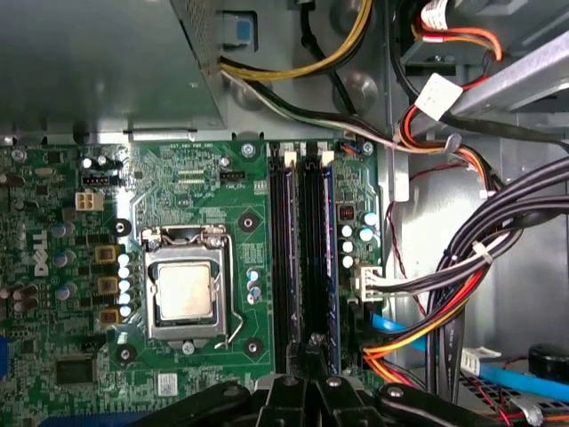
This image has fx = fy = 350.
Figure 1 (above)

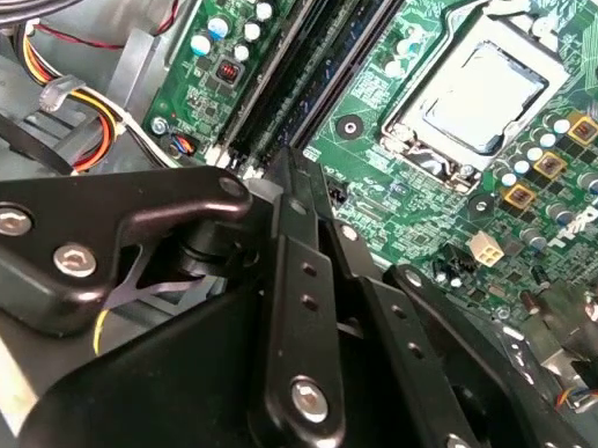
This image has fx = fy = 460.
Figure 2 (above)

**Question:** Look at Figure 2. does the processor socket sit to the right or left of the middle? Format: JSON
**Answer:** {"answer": "right"}

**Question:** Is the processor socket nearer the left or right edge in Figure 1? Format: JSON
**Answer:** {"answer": "left"}

